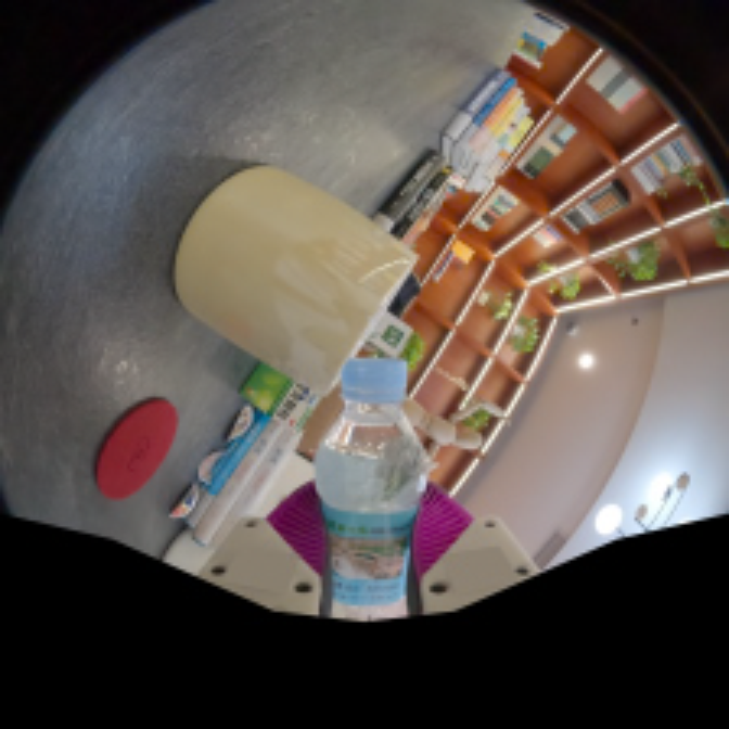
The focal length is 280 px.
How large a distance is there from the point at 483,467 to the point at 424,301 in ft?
5.264

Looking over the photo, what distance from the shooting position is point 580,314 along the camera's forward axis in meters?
2.072

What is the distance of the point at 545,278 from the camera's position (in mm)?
1985

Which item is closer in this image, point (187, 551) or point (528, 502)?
point (187, 551)

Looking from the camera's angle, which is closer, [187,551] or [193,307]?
[193,307]

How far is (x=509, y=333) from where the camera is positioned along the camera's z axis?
2.321 m

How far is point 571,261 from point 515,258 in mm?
825

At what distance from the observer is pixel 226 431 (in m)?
0.317

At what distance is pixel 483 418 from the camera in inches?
89.77

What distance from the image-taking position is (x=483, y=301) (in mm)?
2359

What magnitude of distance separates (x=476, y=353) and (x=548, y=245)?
1.183m

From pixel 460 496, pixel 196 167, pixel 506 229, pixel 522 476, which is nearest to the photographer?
pixel 196 167

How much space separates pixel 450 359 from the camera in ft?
8.068

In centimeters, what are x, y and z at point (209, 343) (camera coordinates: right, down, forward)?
(-10.6, -1.3, 17.2)

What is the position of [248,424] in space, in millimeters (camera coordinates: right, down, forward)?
(-168, 88, 376)

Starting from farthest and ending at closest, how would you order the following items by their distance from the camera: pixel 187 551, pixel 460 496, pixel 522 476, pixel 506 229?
pixel 460 496 > pixel 506 229 > pixel 522 476 > pixel 187 551

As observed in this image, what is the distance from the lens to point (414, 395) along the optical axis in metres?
2.438

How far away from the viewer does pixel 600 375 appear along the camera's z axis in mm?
1625

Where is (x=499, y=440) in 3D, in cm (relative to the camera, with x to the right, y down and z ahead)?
(120.9, 70.8, 231.4)

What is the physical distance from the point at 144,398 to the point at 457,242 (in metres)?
2.676

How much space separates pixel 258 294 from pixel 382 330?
12.68 inches

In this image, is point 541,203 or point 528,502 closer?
point 541,203
